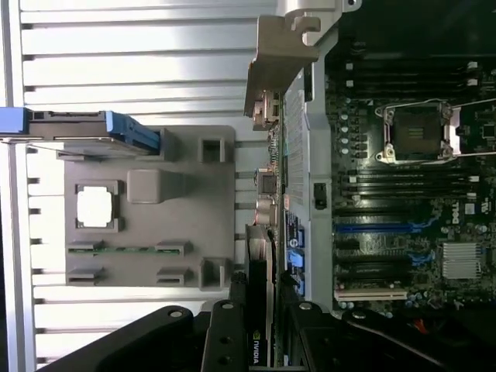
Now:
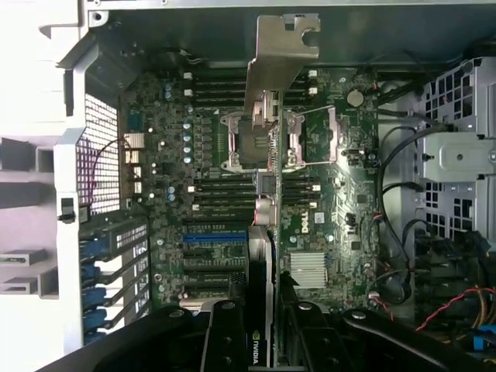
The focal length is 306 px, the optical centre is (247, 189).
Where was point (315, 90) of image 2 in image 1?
[474, 81]
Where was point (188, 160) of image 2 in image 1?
[346, 151]
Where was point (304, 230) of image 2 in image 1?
[454, 221]
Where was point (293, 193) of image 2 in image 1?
[444, 184]
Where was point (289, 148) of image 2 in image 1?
[442, 140]
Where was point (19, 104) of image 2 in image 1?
[163, 94]
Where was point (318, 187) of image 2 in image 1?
[476, 178]
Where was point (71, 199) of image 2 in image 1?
[323, 184]
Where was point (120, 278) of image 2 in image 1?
hidden
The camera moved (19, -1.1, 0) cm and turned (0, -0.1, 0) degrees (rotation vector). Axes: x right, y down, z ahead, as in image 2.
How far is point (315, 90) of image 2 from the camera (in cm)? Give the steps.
In image 1: (474, 81)
Lens distortion: small
Without the rotation = (474, 81) rotated by (0, 0.1, 0) degrees = (475, 81)
Disparity in x = 475 - 315 = 160 px
Pixels from centre = 475 - 247 = 228 px
Depth = (focal length * move right - pixels from centre * move ahead) / disparity = (306 * 19 - 228 * 0) / 160 = (5814 - 0) / 160 = 5814 / 160 = 36.3 cm
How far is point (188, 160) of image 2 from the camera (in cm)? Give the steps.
In image 1: (346, 151)
Lens distortion: small
Without the rotation = (346, 151) rotated by (0, 0.1, 0) degrees = (347, 151)
Disparity in x = 347 - 188 = 159 px
Pixels from centre = 347 - 247 = 100 px
Depth = (focal length * move right - pixels from centre * move ahead) / disparity = (306 * 19 - 100 * 0) / 159 = (5814 - 0) / 159 = 5814 / 159 = 36.6 cm
